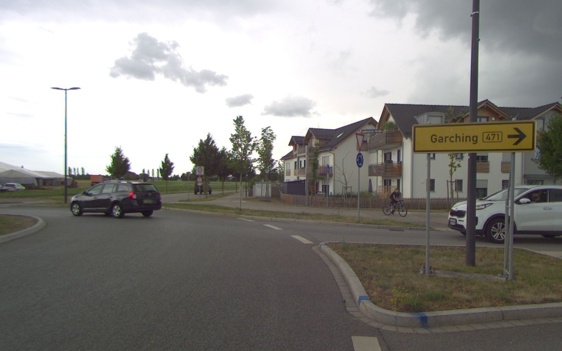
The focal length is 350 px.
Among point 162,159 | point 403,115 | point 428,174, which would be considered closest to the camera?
point 428,174

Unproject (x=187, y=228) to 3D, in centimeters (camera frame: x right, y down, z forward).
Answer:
(-289, 158, 1099)

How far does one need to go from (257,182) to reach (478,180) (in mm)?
22386

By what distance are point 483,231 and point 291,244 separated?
5.72 metres

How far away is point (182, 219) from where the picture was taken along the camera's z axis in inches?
539

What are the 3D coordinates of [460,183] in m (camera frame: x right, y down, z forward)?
(16.81, 0.72, 31.69)

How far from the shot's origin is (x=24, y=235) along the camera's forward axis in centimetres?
885

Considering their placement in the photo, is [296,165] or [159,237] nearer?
[159,237]

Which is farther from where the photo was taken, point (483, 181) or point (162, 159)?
point (162, 159)

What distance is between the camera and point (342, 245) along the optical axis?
24.9 feet

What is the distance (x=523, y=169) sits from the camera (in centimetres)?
3194

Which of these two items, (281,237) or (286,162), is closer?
(281,237)

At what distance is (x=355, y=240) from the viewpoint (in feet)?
27.8

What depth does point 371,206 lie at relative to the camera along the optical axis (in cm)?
2257

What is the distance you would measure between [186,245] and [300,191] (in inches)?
1174

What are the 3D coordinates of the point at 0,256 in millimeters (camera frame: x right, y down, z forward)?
(-5064, 1410, 6598)

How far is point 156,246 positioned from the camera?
7.91 m

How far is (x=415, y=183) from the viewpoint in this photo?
3157cm

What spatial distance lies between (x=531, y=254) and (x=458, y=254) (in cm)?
145

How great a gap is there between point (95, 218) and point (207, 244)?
25.9 ft

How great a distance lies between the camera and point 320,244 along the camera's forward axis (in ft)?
26.1

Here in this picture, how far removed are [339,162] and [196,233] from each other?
35.4 m

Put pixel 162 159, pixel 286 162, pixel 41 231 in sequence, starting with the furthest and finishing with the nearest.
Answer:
pixel 286 162 > pixel 162 159 > pixel 41 231
